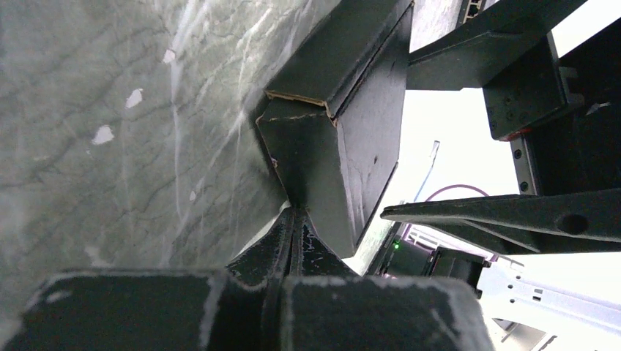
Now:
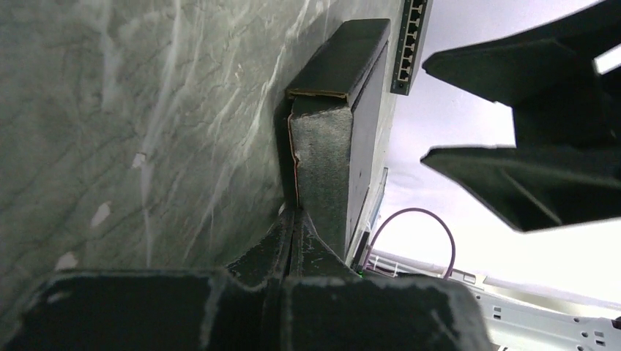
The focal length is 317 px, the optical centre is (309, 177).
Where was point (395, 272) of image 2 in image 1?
[436, 249]
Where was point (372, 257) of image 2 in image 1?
[413, 232]
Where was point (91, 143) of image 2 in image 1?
[126, 29]
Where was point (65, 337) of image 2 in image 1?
on the gripper
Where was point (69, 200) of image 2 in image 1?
[107, 77]
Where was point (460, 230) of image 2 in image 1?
hidden
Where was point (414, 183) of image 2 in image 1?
[466, 159]
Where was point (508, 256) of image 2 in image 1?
hidden
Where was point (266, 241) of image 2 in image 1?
on the gripper
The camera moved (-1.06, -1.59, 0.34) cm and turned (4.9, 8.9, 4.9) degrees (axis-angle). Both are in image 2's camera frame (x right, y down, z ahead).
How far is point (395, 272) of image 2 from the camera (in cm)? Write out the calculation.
Same point in image 1: (436, 249)
Lens distortion: small
With the camera's turn undone = (436, 249) rotated by (-4.9, -8.9, -4.9) degrees = (390, 265)
Parallax in y = 265 - 272 = -7 px, too small to triangulate
Depth ≈ 74.7 cm
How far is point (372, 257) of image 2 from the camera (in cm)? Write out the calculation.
Same point in image 1: (413, 232)
Lens distortion: small
With the camera's turn undone = (413, 232) rotated by (-4.9, -8.9, -4.9) degrees = (367, 251)
Parallax in y = 251 - 257 = -6 px, too small to triangulate
Depth ≈ 79.0 cm
